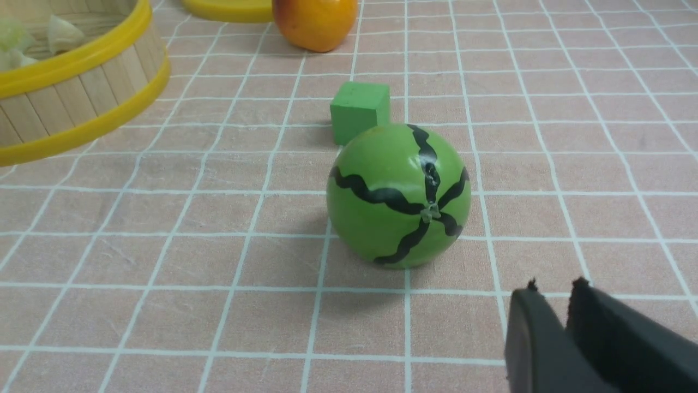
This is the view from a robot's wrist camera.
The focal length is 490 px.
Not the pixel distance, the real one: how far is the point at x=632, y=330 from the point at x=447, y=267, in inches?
Roughly 7.3 inches.

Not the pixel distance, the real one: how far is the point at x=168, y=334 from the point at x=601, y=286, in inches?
Roughly 8.8 inches.

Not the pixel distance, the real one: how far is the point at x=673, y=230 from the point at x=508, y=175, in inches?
Roughly 3.9 inches.

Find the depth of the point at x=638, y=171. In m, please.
Roughly 0.323 meters.

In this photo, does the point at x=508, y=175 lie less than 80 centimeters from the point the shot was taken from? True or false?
True.

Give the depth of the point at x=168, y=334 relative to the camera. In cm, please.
Roughly 25.3 centimeters.

